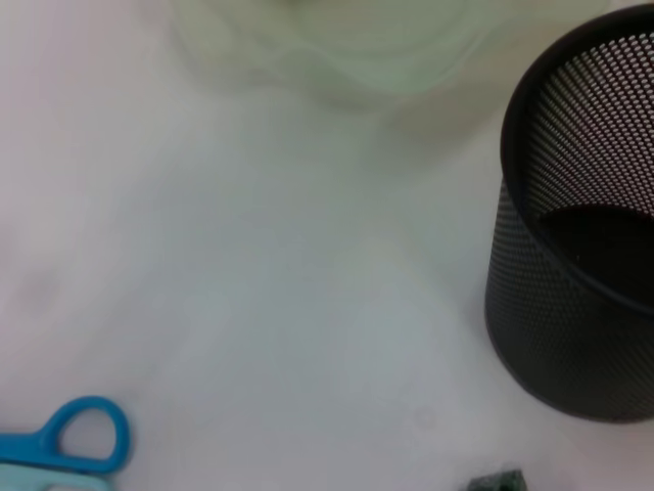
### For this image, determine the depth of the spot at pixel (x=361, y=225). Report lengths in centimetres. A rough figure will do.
around 25 centimeters

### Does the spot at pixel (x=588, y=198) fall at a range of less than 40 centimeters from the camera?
yes

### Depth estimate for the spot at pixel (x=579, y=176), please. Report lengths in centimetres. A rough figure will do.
around 21 centimeters

